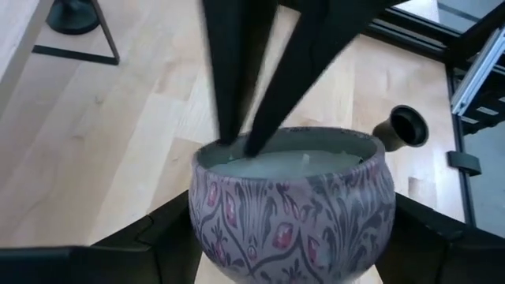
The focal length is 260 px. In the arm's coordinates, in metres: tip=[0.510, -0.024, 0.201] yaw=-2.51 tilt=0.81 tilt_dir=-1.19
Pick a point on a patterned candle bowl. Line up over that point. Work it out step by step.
Patterned candle bowl: at (292, 213)
Where the gripper would land: (219, 234)
Offset right in the image ≈ -0.014 m, after correcting for the viewing angle (in raw pixels, the point is right of the landing spot)
Offset up in the image ≈ -0.019 m, after correcting for the viewing angle (in raw pixels, the point is above the landing spot)
Image right, in the arm's axes = (cos(yaw), sin(yaw)) = (cos(-2.51), sin(-2.51)) = (-0.807, -0.590)
Image up, in the arm's axes = (-sin(yaw), cos(yaw)) = (0.590, -0.807)
Move = offset right * image right + offset up * image up = -0.014 * (-0.807, -0.590) + (-0.019) * (0.590, -0.807) = (0.000, 0.024) m
Goal = tip + move = (0.510, -0.024) + (0.000, 0.024) = (0.510, 0.000) m
Length of the move = sqrt(0.000^2 + 0.024^2) = 0.024 m
Lined up before the move (within 0.02 m)? 0.024 >= 0.02, so no
